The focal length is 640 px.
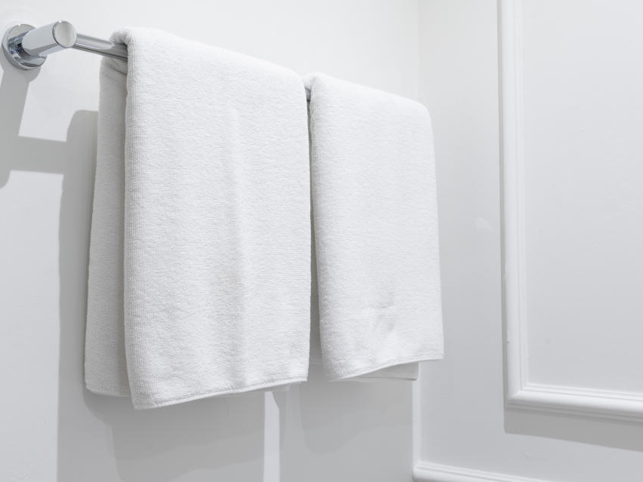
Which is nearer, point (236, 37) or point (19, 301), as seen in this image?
point (19, 301)

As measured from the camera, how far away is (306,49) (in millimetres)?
1039

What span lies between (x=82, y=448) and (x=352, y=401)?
508 millimetres

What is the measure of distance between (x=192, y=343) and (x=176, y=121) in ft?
0.77

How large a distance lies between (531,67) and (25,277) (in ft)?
2.98

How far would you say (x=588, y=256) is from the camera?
42.8 inches

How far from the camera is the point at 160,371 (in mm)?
654

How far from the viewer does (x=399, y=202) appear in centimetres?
98

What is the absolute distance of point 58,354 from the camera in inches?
27.3

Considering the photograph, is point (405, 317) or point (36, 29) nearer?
point (36, 29)

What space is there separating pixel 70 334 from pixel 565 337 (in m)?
0.80

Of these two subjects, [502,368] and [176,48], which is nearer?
[176,48]

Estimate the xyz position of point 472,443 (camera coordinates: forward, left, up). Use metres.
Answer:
(1.20, -0.28, -0.38)

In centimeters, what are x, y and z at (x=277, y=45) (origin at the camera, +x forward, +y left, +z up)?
(98, 7, 30)

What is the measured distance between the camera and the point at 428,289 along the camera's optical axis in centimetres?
102

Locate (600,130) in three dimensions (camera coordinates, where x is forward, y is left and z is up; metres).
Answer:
(1.08, -0.47, 0.19)

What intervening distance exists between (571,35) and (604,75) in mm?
96

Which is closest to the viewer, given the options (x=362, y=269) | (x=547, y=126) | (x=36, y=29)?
(x=36, y=29)

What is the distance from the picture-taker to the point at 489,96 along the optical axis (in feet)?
3.92

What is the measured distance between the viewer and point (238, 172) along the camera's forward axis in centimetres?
74

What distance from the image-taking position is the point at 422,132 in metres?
1.04

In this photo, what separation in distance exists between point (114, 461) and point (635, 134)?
3.01 feet

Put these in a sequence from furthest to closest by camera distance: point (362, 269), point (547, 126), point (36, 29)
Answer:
1. point (547, 126)
2. point (362, 269)
3. point (36, 29)
